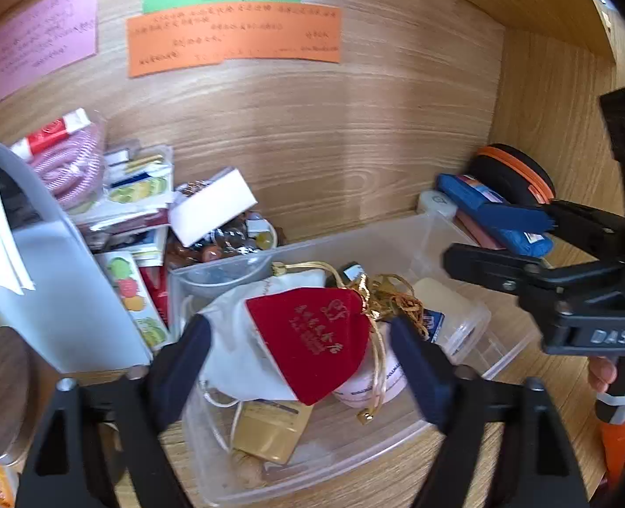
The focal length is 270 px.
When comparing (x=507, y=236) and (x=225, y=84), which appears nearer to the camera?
(x=225, y=84)

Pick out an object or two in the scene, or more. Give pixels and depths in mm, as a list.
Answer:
- white cloth bag (235, 353): 142 mm
- red pouch (308, 340): 143 mm
- gold box (271, 433): 143 mm

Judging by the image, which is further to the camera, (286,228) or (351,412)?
(286,228)

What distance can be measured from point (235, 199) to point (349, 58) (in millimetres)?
195

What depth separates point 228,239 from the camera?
0.23 metres

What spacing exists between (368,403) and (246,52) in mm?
297

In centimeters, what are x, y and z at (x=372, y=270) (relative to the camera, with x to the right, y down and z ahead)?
(6.1, 1.7, 26.9)

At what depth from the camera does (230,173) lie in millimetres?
198

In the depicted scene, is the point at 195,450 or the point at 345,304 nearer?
the point at 195,450

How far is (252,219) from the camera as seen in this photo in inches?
10.28

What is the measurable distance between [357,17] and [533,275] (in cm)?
28.4

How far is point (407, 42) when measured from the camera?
235 mm

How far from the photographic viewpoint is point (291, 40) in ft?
0.65

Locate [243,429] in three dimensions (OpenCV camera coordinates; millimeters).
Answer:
(-43, 114, 145)

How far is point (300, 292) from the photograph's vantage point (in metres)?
0.17

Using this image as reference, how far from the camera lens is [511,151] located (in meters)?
0.31

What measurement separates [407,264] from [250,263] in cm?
17.7

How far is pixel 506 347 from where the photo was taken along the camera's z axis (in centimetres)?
21.9
